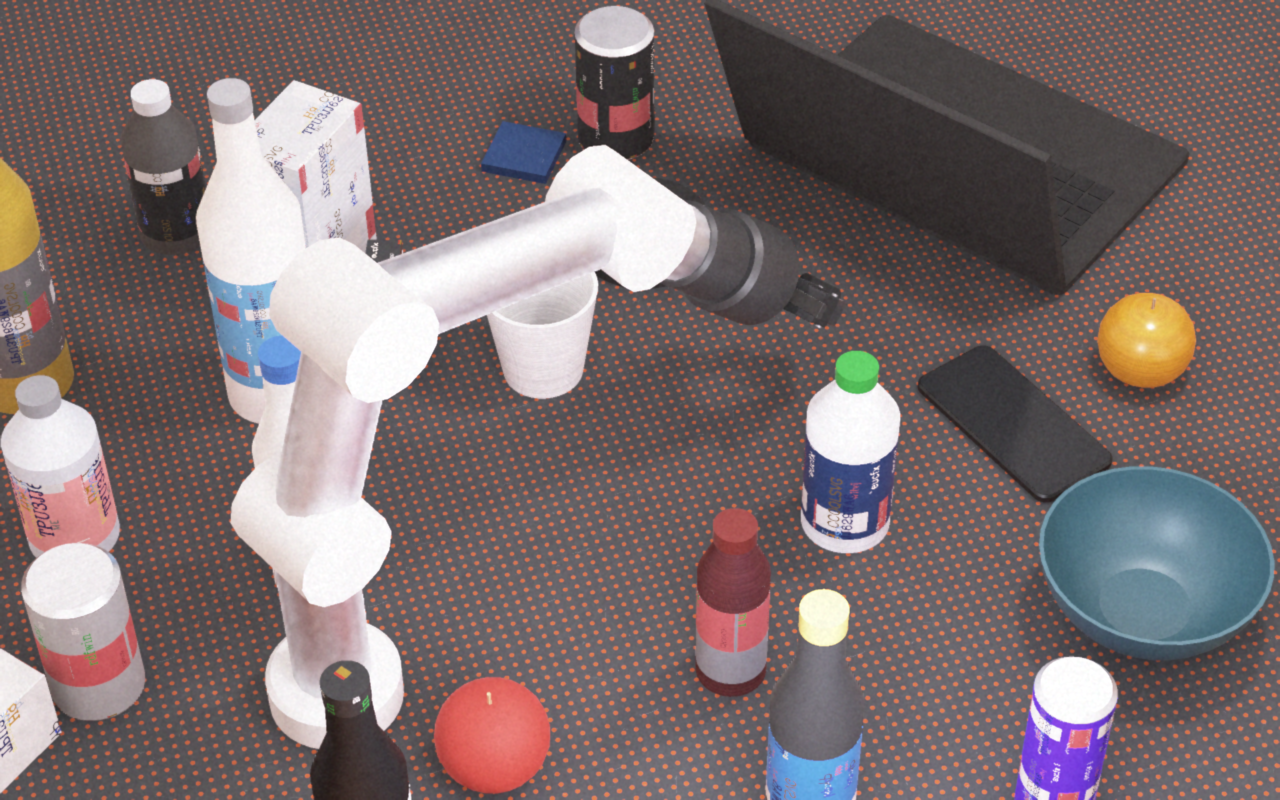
Given the spot at (1120, 142) and the spot at (220, 139), return the one farther from the camera.
[a] the spot at (220, 139)
[b] the spot at (1120, 142)
b
I need the actual distance from the spot at (220, 139) to the phone at (1014, 423), not the on-screen one.
[a] 5 ft
[b] 1 ft
[c] 2 ft
[d] 10 ft
c
So how far is the spot at (167, 199) from the spot at (1120, 142)?
[a] 2 ft
[b] 3 ft
b
How much distance separates the camera from the bottle at (816, 710)?
[a] 4 ft
[b] 5 ft
b
